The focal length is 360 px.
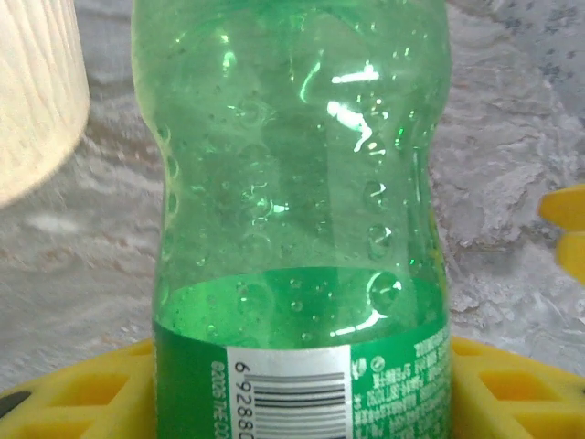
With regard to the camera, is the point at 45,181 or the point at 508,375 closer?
the point at 508,375

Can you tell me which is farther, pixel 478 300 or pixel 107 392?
pixel 478 300

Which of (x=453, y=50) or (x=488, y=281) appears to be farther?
(x=453, y=50)

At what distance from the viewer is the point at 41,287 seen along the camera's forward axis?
0.770ft

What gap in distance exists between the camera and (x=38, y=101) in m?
0.21

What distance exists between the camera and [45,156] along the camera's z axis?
0.811 ft

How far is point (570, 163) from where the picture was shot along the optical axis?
0.47 meters

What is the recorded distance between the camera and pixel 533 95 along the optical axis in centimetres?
51.6

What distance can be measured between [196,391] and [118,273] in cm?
22.7

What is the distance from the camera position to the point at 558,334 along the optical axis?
13.52 inches

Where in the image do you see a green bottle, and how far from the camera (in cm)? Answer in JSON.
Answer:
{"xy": [292, 230], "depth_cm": 5.5}

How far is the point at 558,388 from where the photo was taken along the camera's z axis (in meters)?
0.06

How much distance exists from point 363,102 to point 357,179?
14 mm

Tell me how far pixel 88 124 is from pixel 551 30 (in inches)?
28.30

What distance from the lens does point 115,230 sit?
264 millimetres

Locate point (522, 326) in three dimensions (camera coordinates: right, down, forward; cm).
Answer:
(21.3, 10.1, 33.5)

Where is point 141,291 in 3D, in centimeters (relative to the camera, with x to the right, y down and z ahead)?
(-11.0, 5.0, 25.2)

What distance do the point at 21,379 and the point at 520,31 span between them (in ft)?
2.74
